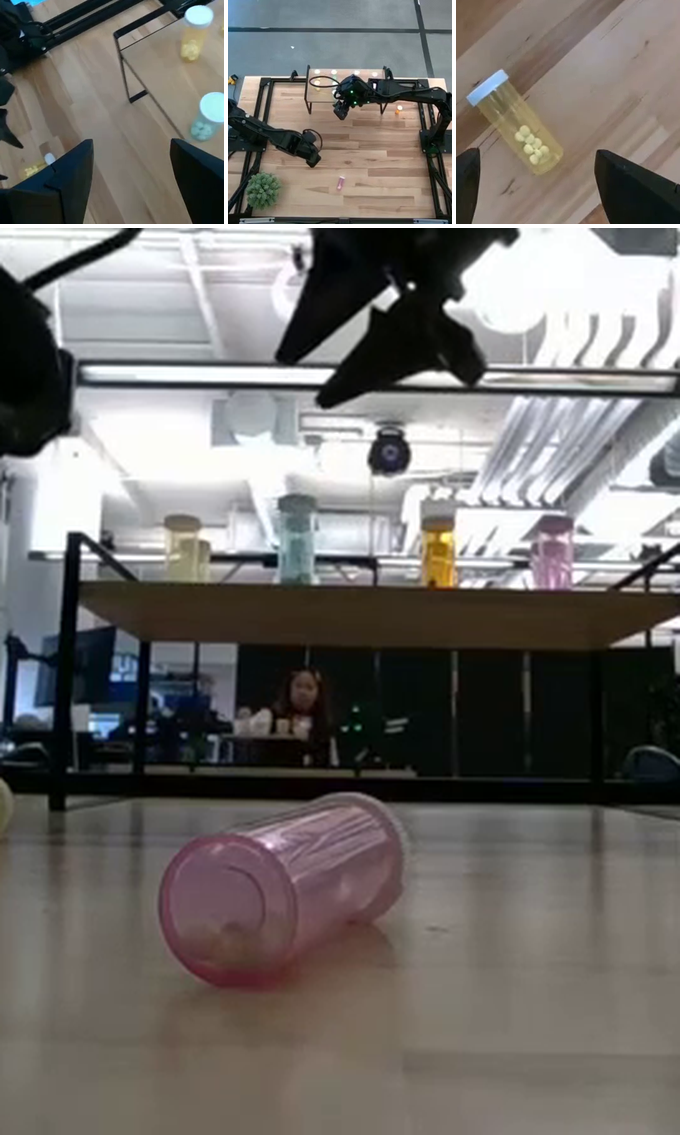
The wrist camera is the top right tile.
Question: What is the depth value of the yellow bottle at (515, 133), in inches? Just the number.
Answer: 6.5

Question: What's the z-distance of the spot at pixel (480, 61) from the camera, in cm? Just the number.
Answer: 16.6

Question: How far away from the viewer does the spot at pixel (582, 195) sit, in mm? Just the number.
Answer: 187

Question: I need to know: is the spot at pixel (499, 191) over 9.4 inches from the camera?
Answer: no

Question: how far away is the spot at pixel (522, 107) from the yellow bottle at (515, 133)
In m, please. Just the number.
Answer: 0.017

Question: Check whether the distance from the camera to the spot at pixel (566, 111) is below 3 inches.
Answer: no

